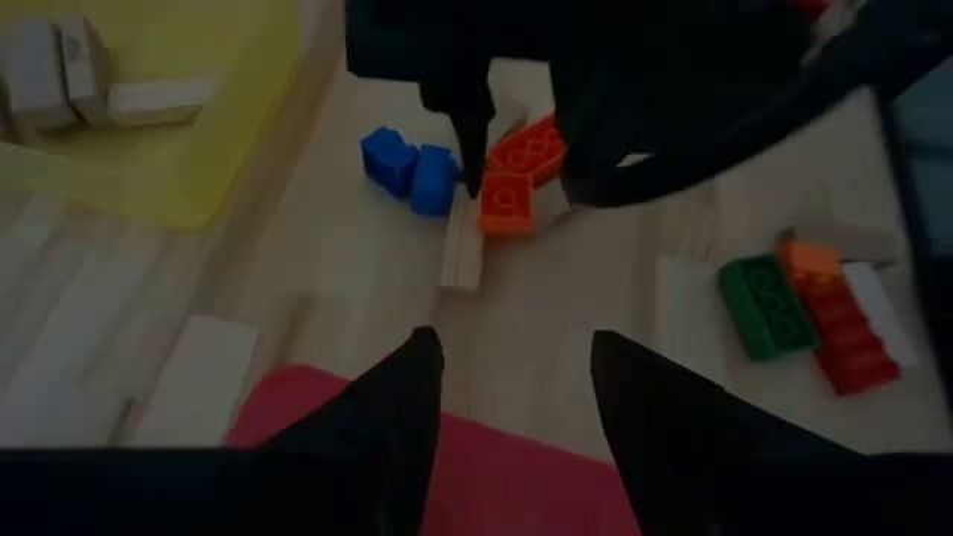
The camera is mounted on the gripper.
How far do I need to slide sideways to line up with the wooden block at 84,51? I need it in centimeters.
left: 26.5 cm
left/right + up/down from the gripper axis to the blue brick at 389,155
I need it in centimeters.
left: 6.7 cm, then up: 2.1 cm
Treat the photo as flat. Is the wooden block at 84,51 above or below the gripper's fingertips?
above
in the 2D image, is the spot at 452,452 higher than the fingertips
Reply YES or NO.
NO
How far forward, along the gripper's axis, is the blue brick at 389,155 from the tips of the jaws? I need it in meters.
0.207 m
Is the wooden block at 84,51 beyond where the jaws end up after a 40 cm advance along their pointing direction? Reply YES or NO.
NO
